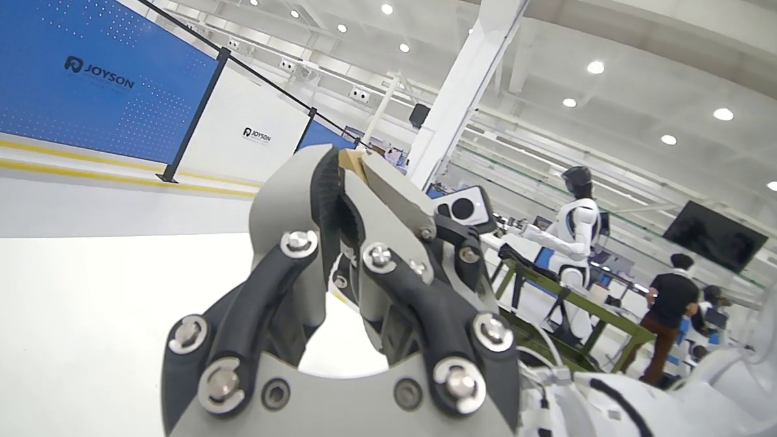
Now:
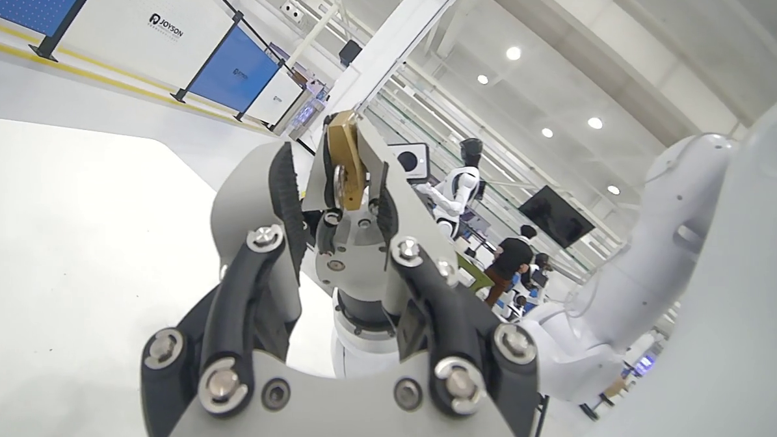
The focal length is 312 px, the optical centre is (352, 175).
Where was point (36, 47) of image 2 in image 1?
[161, 175]
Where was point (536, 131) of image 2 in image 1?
[654, 141]
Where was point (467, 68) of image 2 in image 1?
[548, 96]
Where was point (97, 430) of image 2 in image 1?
out of view
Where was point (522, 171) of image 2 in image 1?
[653, 190]
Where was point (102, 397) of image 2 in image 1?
out of view
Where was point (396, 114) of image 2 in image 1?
[483, 162]
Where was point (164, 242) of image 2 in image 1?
hidden
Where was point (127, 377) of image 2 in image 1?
out of view
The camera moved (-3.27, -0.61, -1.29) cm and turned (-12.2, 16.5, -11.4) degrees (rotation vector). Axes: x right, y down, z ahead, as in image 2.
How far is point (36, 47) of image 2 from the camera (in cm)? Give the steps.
Match in image 1: (161, 175)
Lens distortion: too large to triangulate
Depth ≈ 194.0 cm
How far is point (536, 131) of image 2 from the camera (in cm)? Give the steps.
Match in image 1: (654, 141)
Lens distortion: too large to triangulate
Depth ≈ 685.9 cm
